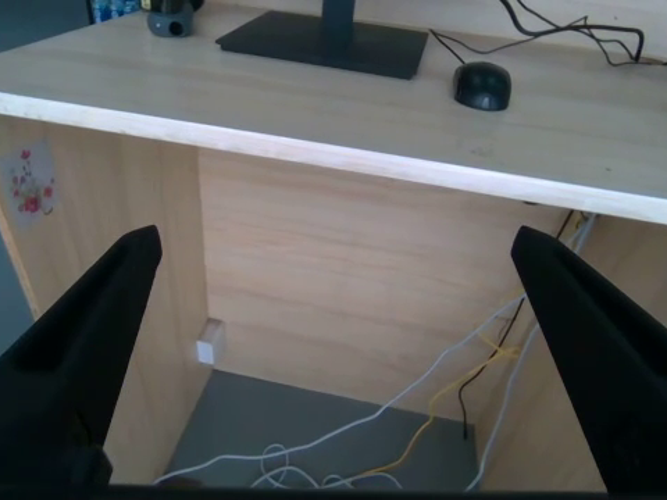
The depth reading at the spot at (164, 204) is 74.0 centimetres.
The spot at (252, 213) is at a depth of 90.1 centimetres.
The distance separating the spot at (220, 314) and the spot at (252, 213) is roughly 31.9 centimetres.
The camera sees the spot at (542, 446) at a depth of 82.1 centimetres.
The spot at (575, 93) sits 49.9 centimetres from the camera.
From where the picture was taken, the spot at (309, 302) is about 102.3 centimetres away.
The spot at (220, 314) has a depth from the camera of 108.7 centimetres.
